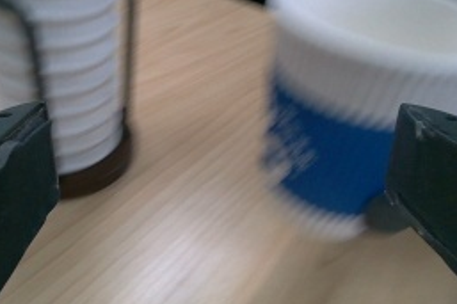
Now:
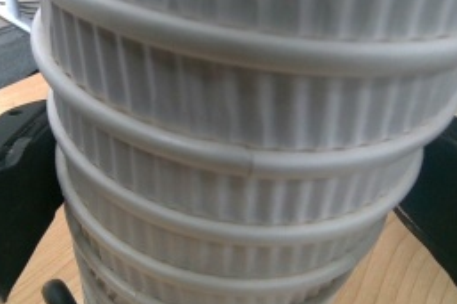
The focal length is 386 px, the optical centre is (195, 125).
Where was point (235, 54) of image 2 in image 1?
out of view
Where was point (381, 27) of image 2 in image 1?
out of view
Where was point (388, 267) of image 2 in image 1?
[245, 106]
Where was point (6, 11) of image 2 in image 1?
out of view
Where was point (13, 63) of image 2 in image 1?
out of view
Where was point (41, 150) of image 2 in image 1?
on the gripper
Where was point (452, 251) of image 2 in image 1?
on the gripper
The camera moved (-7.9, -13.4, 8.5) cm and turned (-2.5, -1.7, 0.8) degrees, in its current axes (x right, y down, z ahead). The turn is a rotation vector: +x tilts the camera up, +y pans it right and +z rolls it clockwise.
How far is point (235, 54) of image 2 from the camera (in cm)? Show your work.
In image 1: out of view, so can't triangulate
Estimated depth ≈ 4.0 cm
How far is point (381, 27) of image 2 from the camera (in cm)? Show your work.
In image 1: out of view, so can't triangulate
Estimated depth ≈ 4.0 cm
